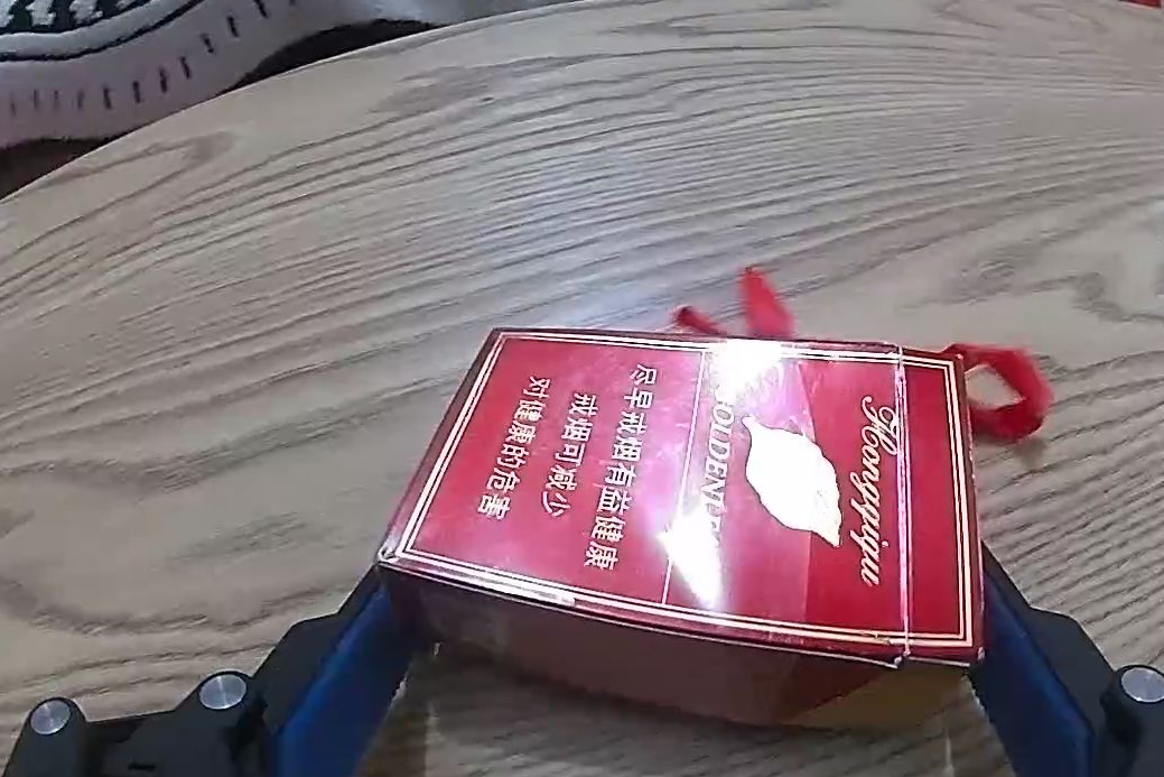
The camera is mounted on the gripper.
the red box z distance from camera = 9.6 centimetres
the red box_width = 6.2 centimetres
